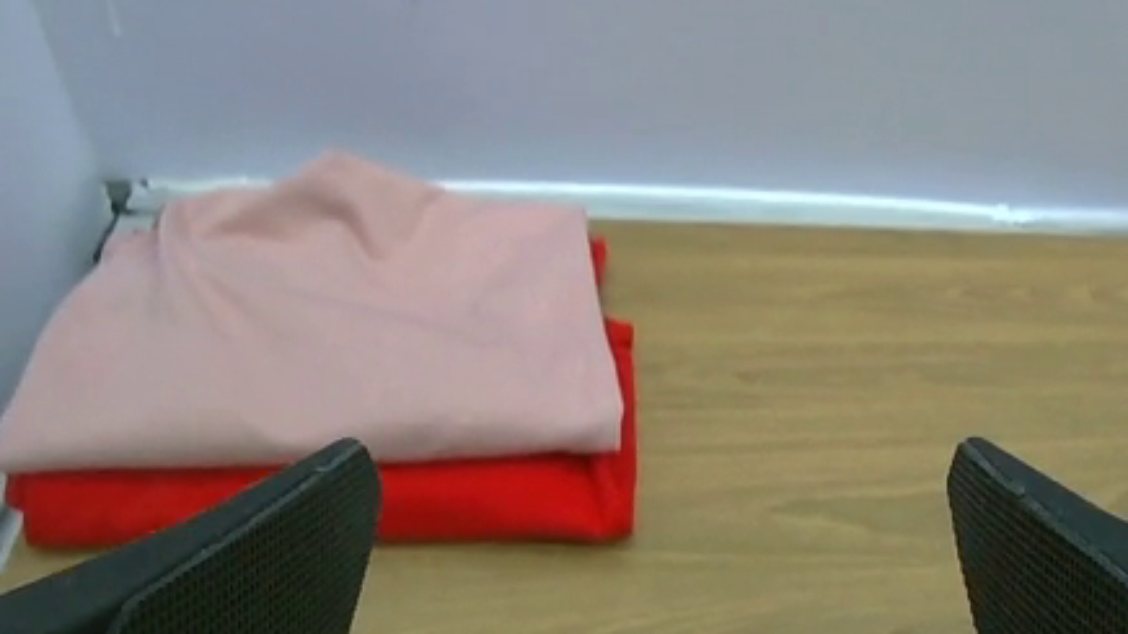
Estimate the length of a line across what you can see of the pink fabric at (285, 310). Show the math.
Actual size ~ 26.7 cm
Edges: (54, 317), (599, 302)
Size in pixels = sqrt((599 - 54)**2 + (317 - 302)**2) = 545 px
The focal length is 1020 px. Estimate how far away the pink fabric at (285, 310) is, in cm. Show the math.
Distance = focal length * actual size / size in pixels = 1020 * 26.7 / 545 = 50.0 cm
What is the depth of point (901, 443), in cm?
56.7
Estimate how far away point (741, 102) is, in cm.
66.6
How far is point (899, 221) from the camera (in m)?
0.71
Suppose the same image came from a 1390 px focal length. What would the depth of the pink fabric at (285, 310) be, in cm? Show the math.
Distance = focal length * actual size / size in pixels = 1390 * 26.7 / 545 = 68.1 cm
